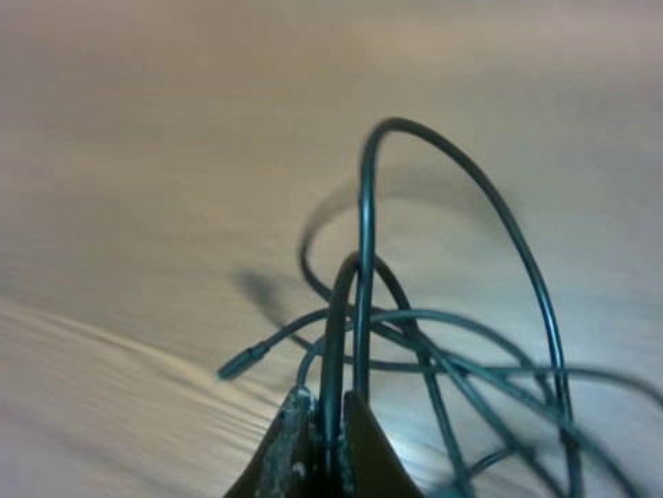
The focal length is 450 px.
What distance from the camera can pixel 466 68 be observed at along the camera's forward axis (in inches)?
14.72

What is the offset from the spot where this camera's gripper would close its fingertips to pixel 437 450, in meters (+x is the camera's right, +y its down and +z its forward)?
(0.060, 0.082, 0.164)

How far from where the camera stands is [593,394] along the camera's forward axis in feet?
0.817

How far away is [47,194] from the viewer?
449 millimetres

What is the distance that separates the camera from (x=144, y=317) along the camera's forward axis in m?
0.354

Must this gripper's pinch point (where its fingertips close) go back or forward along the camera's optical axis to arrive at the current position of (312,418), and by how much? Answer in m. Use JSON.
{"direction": "back", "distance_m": 0.017}

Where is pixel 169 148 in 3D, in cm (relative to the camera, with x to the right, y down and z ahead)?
(-15.5, -9.6, 43.0)

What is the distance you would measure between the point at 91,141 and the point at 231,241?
224 mm

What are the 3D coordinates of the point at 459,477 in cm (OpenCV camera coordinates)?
(7.2, 12.8, 25.0)

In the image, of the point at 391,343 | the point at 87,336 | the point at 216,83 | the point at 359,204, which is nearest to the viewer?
the point at 391,343

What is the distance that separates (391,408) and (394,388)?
0.012 m

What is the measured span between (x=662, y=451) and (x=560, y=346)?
69mm

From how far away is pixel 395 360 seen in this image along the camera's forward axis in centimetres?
28.7

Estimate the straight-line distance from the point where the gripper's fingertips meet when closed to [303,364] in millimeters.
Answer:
210

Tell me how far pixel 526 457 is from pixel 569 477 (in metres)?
0.022

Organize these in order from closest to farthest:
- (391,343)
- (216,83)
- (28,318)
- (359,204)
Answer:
(391,343) → (359,204) → (28,318) → (216,83)

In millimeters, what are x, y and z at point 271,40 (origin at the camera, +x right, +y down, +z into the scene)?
(-61, -213, 458)

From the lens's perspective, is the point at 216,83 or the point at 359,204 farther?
the point at 216,83

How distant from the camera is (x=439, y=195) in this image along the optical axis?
32.9cm

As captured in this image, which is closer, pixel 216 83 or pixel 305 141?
pixel 305 141

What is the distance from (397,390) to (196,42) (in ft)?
1.391

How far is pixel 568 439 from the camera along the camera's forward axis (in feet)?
0.799

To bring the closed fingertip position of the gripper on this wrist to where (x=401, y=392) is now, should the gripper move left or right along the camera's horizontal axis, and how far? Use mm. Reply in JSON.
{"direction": "right", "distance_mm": 42}

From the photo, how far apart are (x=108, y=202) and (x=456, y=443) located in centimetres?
36.0

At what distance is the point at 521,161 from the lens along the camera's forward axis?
32.3 cm

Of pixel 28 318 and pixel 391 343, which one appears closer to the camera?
pixel 391 343

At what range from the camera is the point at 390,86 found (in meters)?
0.388
